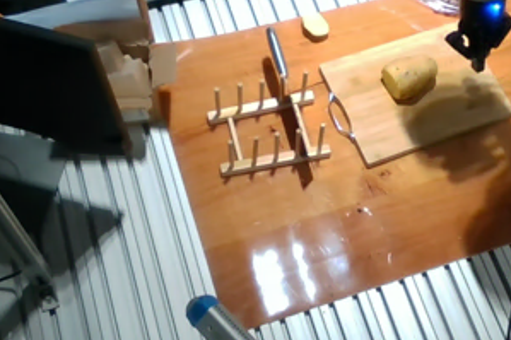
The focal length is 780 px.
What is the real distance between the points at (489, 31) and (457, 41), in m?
0.064
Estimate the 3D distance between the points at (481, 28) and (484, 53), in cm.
7.7
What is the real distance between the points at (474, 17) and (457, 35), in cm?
4.5
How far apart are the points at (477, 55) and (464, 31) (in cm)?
6.3
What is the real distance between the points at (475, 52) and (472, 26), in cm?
5.8
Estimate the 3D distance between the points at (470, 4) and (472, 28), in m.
0.051
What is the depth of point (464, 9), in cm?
124.1
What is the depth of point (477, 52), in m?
1.301
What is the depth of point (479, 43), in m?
1.281
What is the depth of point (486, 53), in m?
1.322
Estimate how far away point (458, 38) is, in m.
1.269
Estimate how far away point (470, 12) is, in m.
1.230
